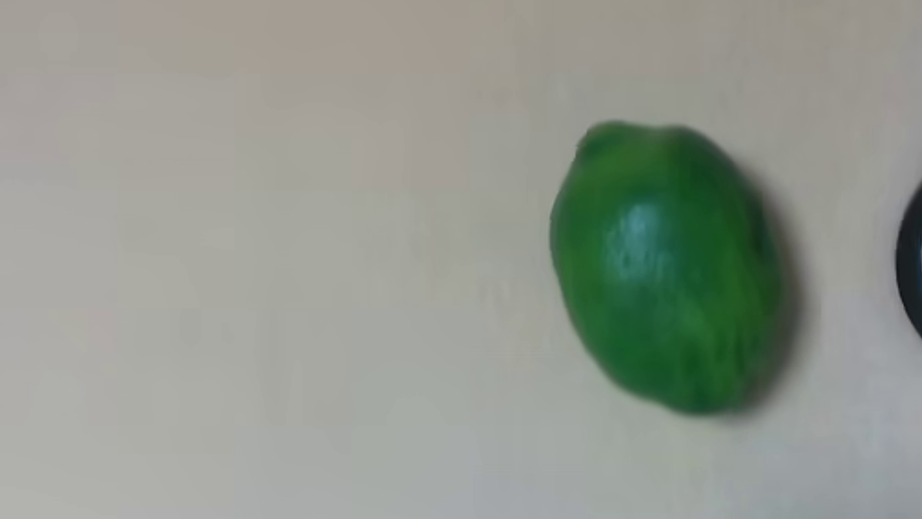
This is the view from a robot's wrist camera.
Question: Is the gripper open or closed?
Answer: I can't tell, because the gripper's fingers aren't clearly visible.

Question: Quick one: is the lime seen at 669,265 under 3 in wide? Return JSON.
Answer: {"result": true}

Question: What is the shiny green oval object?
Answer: A lime

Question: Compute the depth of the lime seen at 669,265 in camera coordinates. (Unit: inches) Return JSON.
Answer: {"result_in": 11}

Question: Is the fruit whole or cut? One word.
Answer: Whole

